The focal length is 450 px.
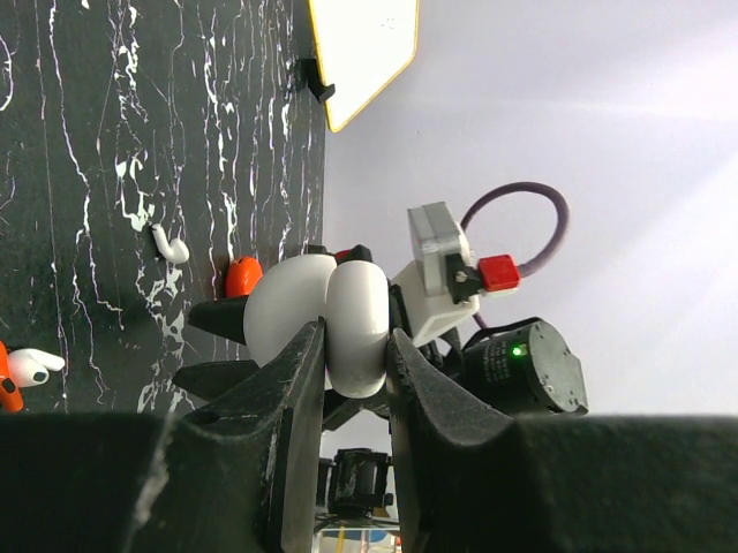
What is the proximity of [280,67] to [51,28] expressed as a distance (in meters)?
0.333

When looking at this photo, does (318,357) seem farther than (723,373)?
No

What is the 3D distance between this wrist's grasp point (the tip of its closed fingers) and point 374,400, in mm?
134

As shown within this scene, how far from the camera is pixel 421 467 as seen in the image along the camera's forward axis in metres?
0.063

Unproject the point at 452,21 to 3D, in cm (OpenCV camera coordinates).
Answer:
(15.0, -42.1, 72.9)

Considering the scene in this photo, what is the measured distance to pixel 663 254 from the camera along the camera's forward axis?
2.431 ft

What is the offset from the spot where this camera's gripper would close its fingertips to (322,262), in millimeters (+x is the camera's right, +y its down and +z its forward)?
(-11, -25, 7)

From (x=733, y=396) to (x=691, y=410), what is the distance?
70 mm

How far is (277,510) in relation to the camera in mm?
67

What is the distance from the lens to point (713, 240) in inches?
28.58

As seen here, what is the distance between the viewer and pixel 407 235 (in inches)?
31.46

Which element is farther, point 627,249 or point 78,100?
point 627,249

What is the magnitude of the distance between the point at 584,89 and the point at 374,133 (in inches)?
13.59

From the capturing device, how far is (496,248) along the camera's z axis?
2.567ft

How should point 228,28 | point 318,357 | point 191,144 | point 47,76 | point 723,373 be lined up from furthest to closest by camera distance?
point 723,373 → point 228,28 → point 191,144 → point 47,76 → point 318,357

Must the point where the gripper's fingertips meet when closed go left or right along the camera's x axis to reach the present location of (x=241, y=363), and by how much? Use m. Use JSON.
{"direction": "left", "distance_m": 0.064}

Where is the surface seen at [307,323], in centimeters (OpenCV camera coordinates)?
(-1.7, 1.4, 14.7)

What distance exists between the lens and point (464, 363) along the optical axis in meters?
0.298

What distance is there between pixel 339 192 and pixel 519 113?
32.7cm

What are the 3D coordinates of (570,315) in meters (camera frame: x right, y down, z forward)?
(0.365, 0.062, 0.783)

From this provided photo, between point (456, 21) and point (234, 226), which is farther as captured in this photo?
point (456, 21)

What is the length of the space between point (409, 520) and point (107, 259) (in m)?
0.209

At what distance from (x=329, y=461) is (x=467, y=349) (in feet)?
1.236

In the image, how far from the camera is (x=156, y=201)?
0.267m

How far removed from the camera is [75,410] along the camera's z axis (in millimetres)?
210

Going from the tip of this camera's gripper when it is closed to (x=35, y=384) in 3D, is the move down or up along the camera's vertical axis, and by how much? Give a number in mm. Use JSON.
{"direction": "down", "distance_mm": 21}

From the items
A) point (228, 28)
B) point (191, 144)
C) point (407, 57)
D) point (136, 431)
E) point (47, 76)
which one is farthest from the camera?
point (407, 57)
